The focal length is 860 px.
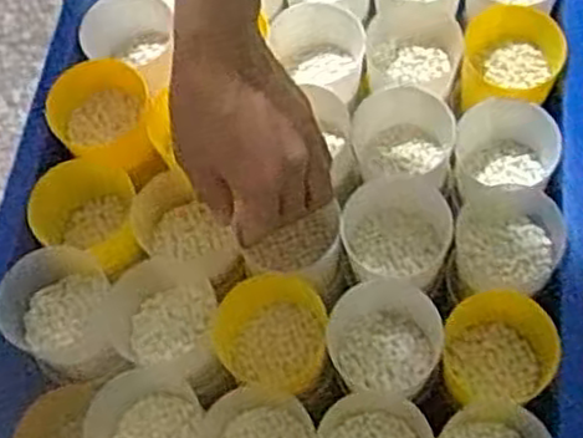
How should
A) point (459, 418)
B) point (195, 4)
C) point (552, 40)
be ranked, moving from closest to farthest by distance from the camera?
point (195, 4) < point (459, 418) < point (552, 40)

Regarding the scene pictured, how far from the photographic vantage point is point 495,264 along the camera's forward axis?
0.52m

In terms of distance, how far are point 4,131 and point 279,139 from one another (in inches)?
29.52

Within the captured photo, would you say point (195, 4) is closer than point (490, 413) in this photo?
Yes

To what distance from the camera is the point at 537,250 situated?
0.53 m

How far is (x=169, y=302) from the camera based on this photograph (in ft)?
1.75

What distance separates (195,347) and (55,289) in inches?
3.69

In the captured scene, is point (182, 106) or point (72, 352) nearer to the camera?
point (182, 106)

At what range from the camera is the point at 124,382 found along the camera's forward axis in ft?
1.72

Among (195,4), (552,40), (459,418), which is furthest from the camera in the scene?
(552,40)

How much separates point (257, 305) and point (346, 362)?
0.213ft

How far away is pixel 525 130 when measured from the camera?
564 millimetres

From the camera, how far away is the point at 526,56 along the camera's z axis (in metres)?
0.57

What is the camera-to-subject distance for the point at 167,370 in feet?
1.72

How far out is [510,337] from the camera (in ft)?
1.71

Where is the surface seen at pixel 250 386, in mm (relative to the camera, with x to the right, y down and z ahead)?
(-23, 97, 510)

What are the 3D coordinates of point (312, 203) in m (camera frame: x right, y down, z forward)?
(0.012, -0.009, 0.502)

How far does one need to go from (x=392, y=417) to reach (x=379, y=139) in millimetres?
184

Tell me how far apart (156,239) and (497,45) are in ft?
0.85

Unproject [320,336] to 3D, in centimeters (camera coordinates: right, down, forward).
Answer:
(1.7, 7.0, 52.0)

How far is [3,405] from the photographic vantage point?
530 mm

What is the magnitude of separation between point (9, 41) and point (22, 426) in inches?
29.37
